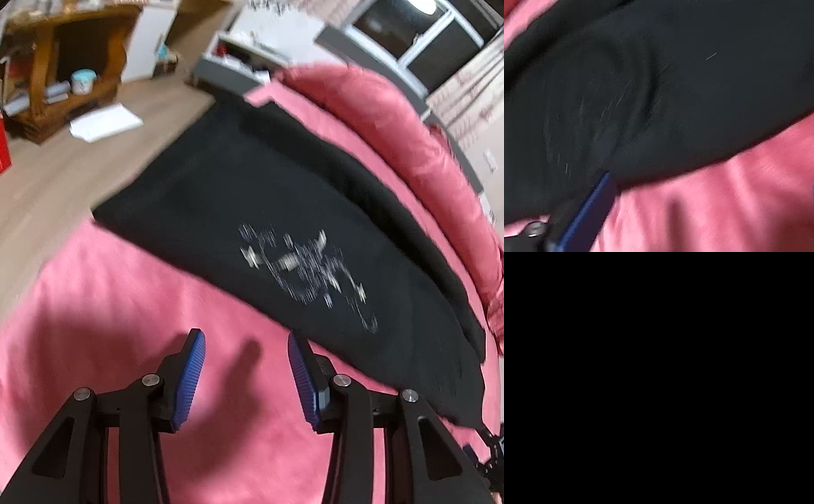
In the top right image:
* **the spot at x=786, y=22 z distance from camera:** 15.4 centimeters
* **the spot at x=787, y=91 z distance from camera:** 14.1 centimeters
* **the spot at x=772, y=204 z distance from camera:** 12.9 centimeters
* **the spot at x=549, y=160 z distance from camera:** 23.6 centimeters
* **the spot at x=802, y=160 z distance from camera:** 12.8 centimeters
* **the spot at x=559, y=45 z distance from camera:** 28.2 centimeters
